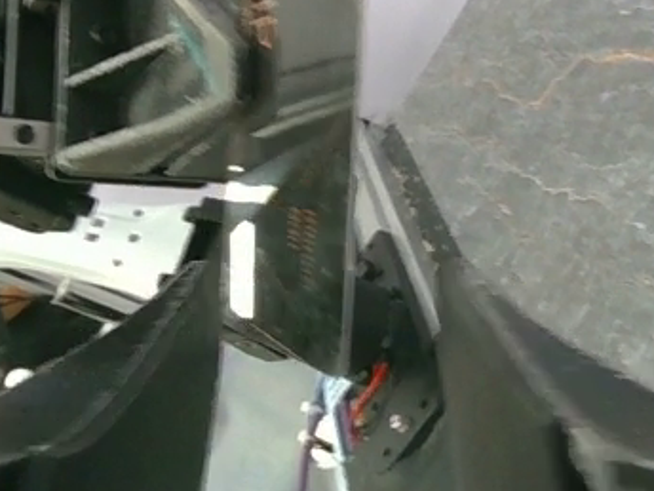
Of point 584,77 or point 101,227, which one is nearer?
point 584,77

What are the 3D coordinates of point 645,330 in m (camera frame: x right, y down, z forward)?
(0.139, 0.036, 0.358)

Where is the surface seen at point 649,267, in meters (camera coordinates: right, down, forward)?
(0.146, 0.010, 0.371)

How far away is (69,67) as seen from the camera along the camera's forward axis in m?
0.228

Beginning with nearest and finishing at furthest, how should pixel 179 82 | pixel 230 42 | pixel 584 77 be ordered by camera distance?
pixel 230 42 → pixel 179 82 → pixel 584 77

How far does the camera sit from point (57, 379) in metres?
0.093

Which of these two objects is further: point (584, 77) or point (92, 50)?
point (584, 77)

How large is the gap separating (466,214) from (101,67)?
360mm

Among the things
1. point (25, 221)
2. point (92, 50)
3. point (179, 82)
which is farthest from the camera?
point (25, 221)

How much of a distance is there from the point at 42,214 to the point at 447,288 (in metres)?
0.264

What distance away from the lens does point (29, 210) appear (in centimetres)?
36.1

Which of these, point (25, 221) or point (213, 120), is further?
point (25, 221)

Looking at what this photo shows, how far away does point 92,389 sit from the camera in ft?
0.289

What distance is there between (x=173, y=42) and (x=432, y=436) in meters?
0.326

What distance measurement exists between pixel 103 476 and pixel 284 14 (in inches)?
4.23

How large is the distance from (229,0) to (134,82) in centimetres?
3.9

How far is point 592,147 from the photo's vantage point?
1.459 feet

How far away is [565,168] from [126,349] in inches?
15.59

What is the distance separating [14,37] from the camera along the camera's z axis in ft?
0.789

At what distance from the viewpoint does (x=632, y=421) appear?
3.03 inches

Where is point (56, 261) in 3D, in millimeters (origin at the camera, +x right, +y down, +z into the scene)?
(-172, 10, 526)

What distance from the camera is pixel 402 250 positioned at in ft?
1.971

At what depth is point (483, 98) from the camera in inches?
22.98
